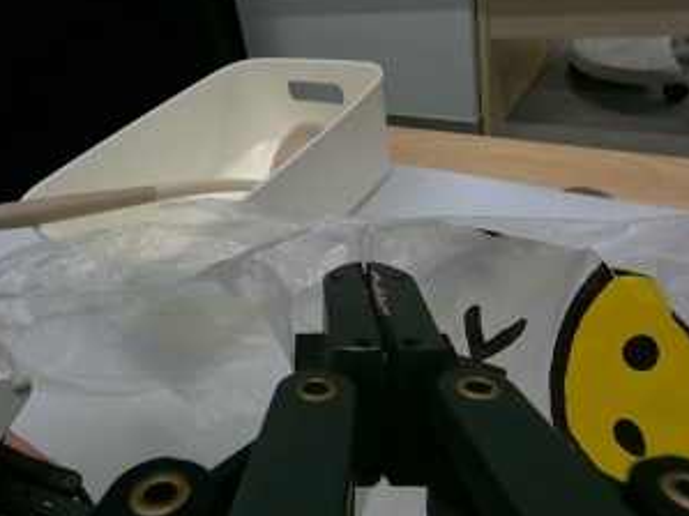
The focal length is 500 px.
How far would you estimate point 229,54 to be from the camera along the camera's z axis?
147.5 centimetres

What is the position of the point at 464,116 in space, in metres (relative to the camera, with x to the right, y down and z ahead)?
(0.375, -0.448, 1.608)

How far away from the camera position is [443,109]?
1.619 metres

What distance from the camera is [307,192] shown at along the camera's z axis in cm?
35.9

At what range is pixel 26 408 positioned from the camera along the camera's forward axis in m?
0.339

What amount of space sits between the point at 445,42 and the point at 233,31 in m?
0.623

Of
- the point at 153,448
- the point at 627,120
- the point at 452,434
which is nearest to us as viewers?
the point at 452,434

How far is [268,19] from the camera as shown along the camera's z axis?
62.70 inches

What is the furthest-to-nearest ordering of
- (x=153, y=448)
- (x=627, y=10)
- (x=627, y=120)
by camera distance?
1. (x=627, y=120)
2. (x=627, y=10)
3. (x=153, y=448)

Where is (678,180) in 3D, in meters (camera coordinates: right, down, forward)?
(0.265, -0.061, 0.412)

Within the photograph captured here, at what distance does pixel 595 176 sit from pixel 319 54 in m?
1.354

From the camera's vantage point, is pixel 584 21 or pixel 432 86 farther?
pixel 432 86

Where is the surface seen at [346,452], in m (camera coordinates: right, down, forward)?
(0.000, 0.022, 0.057)

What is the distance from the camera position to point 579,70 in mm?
1832

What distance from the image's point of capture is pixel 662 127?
148.3cm

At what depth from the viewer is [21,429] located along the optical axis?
32.6cm

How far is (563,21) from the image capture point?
1.301m

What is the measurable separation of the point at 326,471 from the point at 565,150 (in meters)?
0.482

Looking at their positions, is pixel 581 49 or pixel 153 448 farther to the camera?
pixel 581 49

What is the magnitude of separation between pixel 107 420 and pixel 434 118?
59.58 inches

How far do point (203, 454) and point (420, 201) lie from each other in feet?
0.850

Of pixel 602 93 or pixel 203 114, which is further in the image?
pixel 602 93

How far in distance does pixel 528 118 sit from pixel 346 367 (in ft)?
5.788
